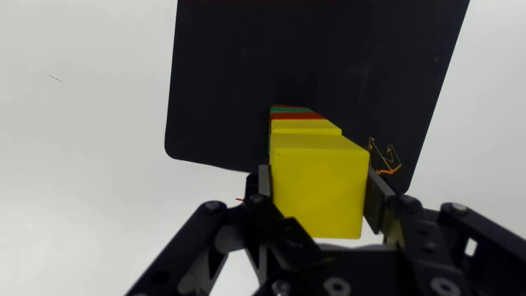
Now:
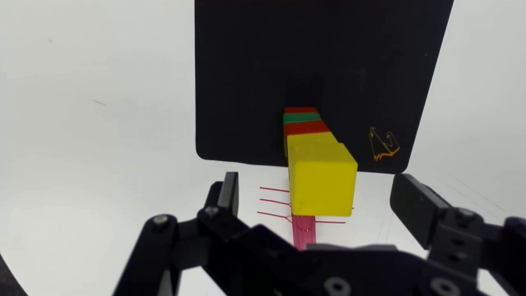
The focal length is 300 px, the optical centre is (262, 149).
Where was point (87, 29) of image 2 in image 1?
out of view
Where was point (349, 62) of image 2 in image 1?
[349, 60]
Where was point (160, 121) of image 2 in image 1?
[125, 108]
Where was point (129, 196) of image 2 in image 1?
[77, 197]
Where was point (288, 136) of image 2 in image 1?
[271, 121]
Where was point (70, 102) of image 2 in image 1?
[20, 77]
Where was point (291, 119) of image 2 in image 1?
[280, 110]
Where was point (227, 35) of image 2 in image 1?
[213, 15]
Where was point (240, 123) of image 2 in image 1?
[218, 120]
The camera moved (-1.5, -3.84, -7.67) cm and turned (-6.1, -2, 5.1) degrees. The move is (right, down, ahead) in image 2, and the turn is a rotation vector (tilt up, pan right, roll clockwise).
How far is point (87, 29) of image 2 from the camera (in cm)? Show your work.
In image 1: out of view, so can't triangulate
Depth ≈ 45.5 cm
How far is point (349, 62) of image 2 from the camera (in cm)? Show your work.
In image 1: (349, 60)
Lens distortion: small
Without the rotation = (349, 60) rotated by (6.1, 2, -5.1) degrees = (354, 14)
Parallax in y = 14 - 62 = -48 px
Pixels from centre = 14 - 149 = -135 px
Depth = (focal length · move down - pixels from centre · move ahead) / parallax = (300 · (-3.84) - (-135) · (-7.67)) / (-48) = (-1152 - 1035.45) / (-48) = -2187.45 / (-48) = 45.6 cm
